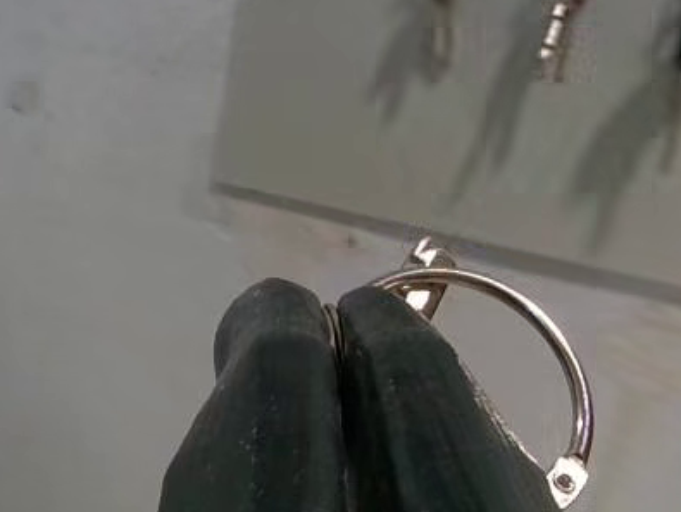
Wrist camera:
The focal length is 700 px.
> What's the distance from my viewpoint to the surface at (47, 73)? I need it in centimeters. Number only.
43.9
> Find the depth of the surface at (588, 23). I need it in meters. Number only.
0.357
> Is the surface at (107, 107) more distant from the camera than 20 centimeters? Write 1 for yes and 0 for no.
1
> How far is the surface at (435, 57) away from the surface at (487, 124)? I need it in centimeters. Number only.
4.5
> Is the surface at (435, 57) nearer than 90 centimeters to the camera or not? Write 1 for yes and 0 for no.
1
